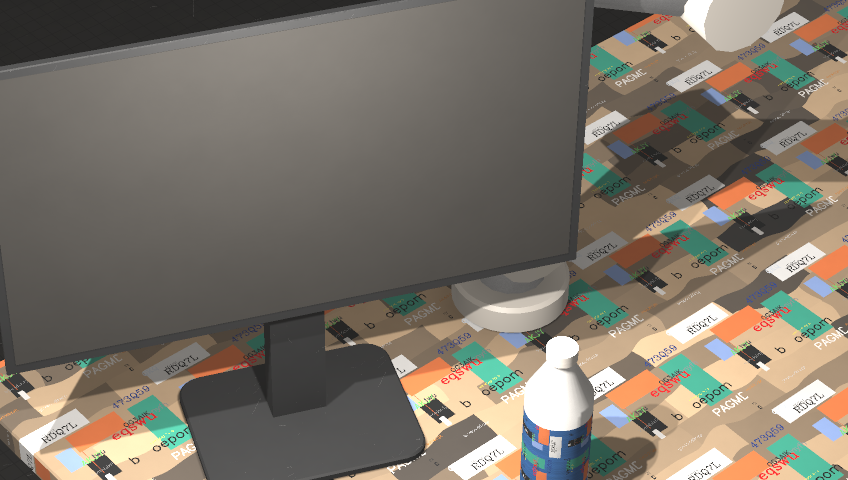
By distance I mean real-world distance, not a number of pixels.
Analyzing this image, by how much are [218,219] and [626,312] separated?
53.5 centimetres

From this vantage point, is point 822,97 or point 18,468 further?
point 18,468

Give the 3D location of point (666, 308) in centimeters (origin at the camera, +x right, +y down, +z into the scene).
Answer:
(25.6, 7.2, 265.7)

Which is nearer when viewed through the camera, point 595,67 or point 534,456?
point 534,456

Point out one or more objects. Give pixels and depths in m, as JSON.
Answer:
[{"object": "bottle", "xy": [557, 417], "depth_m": 2.347}]

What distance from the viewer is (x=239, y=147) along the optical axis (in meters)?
2.264

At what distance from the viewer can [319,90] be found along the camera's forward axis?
2.250 metres

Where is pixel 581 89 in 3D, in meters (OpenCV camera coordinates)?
(0.147, -0.140, 2.347)

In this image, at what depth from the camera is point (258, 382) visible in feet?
8.369

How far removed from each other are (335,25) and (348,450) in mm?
480

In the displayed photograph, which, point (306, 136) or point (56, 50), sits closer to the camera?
point (306, 136)

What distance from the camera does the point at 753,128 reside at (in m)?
2.888

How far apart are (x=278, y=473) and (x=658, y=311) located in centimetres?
46.2

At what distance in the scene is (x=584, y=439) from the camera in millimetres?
2382

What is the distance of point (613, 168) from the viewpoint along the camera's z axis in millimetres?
2831

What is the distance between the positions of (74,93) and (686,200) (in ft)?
2.827

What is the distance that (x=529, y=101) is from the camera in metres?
2.336

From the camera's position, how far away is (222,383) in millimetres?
2549
